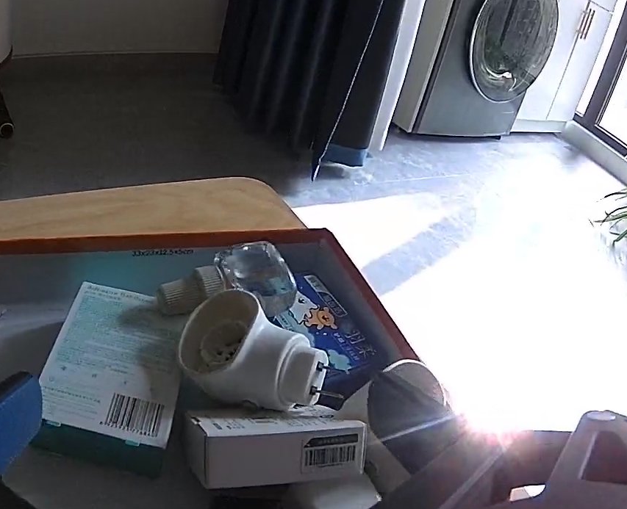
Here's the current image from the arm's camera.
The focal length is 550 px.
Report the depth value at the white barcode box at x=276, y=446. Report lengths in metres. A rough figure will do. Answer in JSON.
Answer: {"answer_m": 0.2}
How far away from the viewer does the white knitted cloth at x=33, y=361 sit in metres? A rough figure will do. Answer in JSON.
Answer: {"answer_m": null}
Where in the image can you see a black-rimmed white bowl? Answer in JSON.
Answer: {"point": null}
